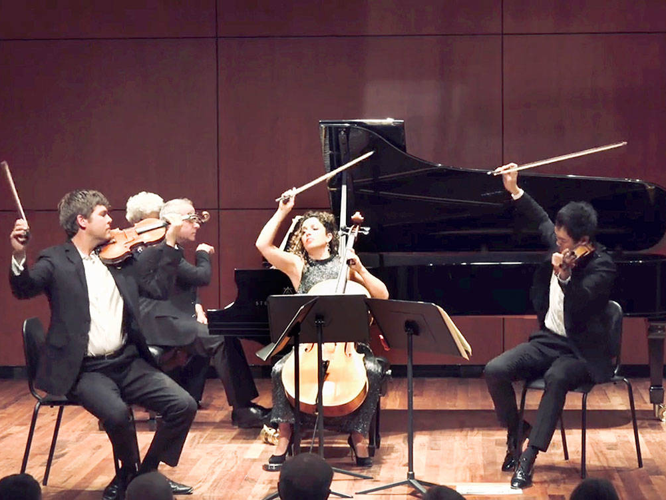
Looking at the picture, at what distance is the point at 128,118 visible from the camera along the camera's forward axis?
14.2m

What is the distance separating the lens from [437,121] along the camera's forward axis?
555 inches

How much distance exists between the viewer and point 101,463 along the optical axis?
32.5 feet

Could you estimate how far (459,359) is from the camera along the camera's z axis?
1447 centimetres

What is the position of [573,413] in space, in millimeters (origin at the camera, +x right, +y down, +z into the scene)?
(1288, 874, 11991)

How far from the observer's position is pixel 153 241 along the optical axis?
30.5ft

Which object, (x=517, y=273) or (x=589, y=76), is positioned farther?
(x=589, y=76)

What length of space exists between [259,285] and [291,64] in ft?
12.6

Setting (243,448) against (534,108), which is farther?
(534,108)

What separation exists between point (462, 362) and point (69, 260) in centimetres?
612

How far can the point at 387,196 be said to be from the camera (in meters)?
11.5

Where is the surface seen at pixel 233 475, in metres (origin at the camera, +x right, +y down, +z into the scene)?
(-0.42, 0.96, 9.50)

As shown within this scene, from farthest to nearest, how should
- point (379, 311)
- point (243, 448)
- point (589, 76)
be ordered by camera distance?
point (589, 76), point (243, 448), point (379, 311)

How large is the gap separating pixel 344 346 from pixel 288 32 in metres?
4.86

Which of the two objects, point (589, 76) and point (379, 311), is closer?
point (379, 311)

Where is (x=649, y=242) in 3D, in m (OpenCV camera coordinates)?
(1.64, -0.04, 11.58)

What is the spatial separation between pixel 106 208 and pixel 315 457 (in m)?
3.64

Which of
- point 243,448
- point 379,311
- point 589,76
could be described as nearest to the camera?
point 379,311

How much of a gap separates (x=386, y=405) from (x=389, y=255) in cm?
87

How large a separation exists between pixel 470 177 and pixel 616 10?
9.41 feet

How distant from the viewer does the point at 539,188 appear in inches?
449

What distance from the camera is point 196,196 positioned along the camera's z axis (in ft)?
47.0

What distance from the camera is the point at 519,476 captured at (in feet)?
29.8
